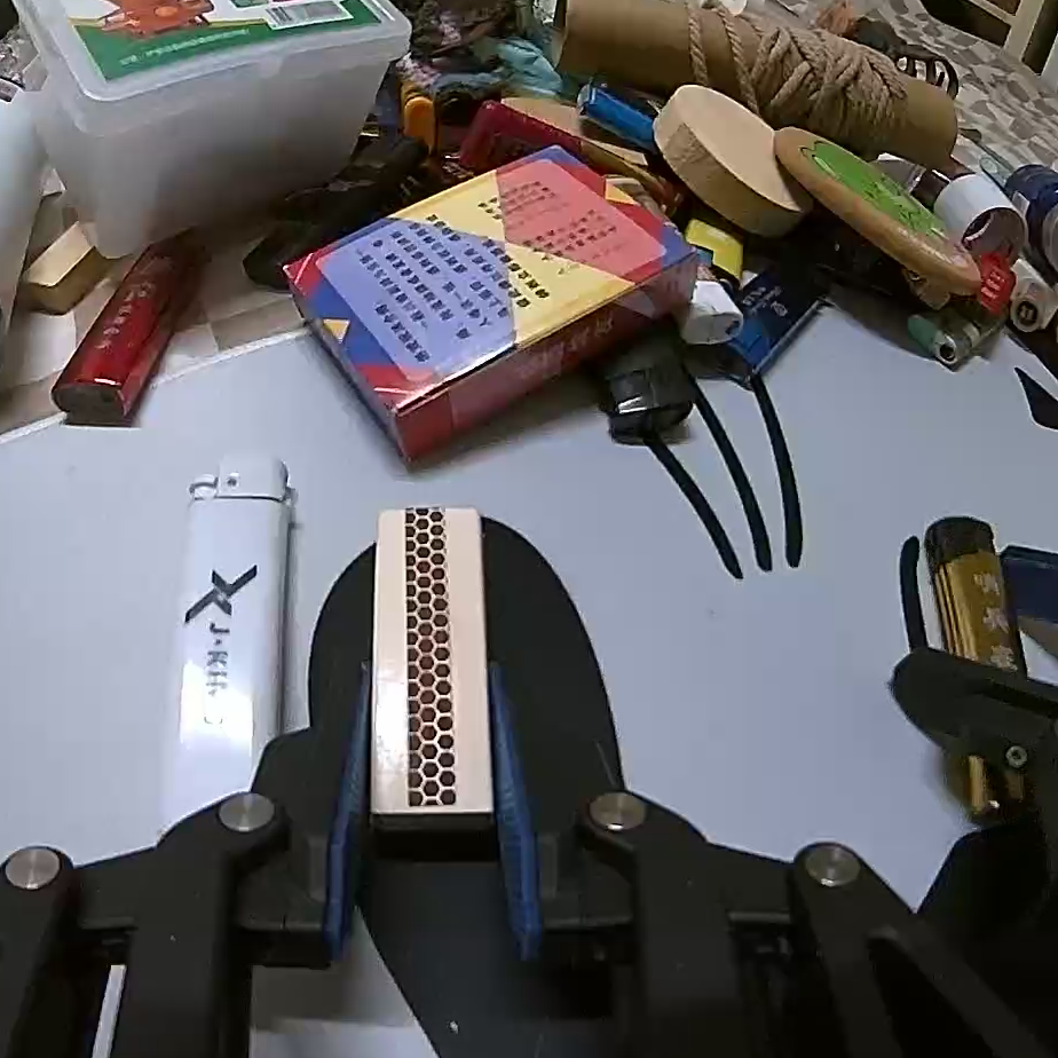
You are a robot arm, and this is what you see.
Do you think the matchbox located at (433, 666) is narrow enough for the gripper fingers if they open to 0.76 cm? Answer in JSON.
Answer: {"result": false}
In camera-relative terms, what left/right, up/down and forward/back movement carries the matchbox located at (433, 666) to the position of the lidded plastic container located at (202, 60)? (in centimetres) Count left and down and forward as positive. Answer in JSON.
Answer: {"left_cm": 5.6, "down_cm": -13.4, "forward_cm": 3.3}
